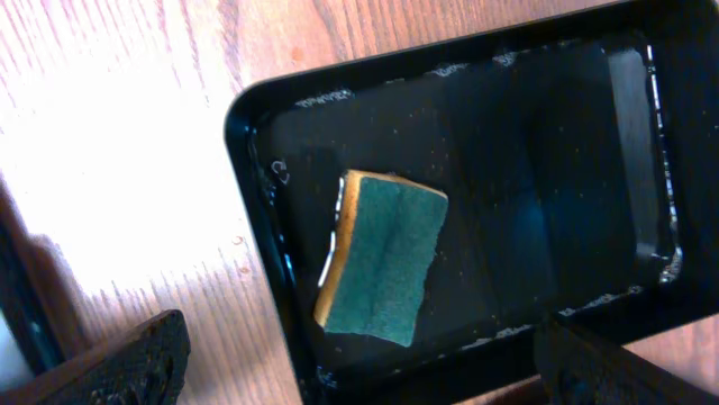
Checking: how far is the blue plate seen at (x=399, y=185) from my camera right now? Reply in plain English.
I don't see any blue plate in this image.
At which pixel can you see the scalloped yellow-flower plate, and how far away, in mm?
I don't see a scalloped yellow-flower plate.
